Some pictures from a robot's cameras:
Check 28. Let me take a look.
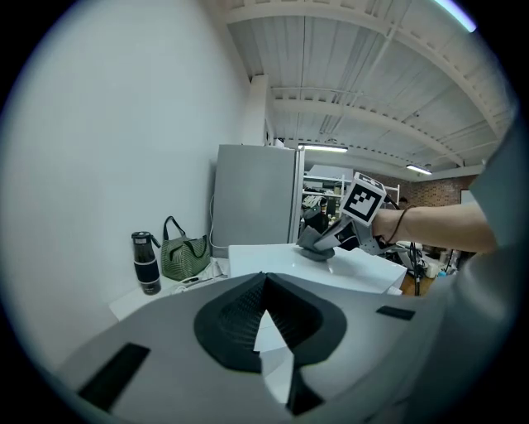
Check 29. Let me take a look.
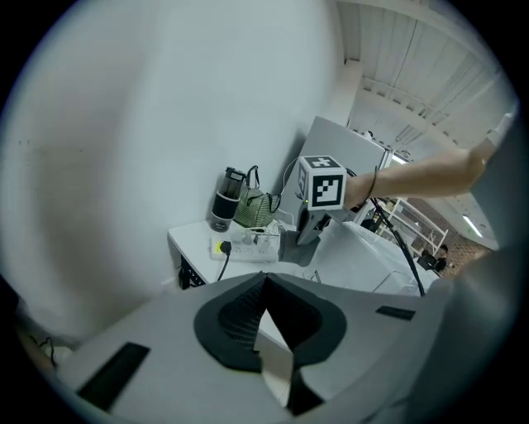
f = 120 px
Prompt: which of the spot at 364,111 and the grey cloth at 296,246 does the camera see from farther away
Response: the spot at 364,111

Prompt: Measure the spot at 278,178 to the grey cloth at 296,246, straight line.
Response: 0.81 meters

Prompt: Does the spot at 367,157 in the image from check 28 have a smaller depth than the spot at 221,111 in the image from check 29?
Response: no

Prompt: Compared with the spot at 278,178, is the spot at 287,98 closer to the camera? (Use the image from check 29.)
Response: yes

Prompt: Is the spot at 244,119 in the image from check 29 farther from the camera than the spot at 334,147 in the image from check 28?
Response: no

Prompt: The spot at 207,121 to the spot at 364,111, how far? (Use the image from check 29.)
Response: 3.53 meters

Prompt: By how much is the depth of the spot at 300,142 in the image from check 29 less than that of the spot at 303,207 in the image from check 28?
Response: 0.84 meters

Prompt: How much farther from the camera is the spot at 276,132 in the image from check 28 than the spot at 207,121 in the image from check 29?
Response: 3.07 meters

